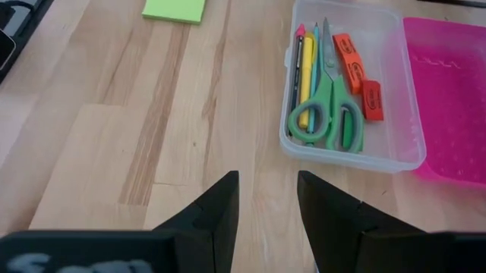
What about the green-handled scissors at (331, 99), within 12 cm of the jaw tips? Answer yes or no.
no
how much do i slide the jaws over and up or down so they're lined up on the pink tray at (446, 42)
right: 26.1 cm; up: 6.0 cm
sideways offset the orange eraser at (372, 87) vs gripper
right: 13.6 cm
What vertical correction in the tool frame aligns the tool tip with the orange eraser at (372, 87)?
up: 1.1 cm
